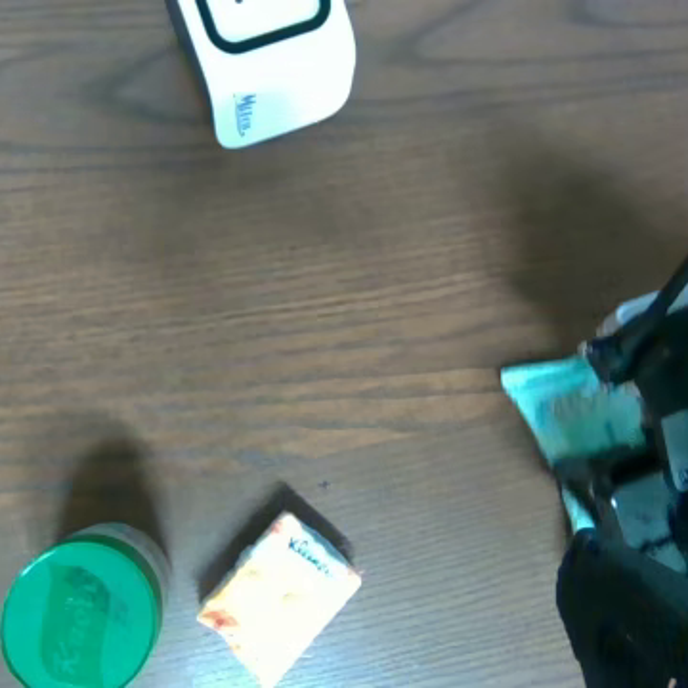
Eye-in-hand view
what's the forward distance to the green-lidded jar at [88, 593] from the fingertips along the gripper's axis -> 11.5 centimetres.
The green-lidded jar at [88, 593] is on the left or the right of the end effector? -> Left.
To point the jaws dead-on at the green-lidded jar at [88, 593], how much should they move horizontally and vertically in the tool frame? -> 7.2 centimetres to the left and 13.5 centimetres down.
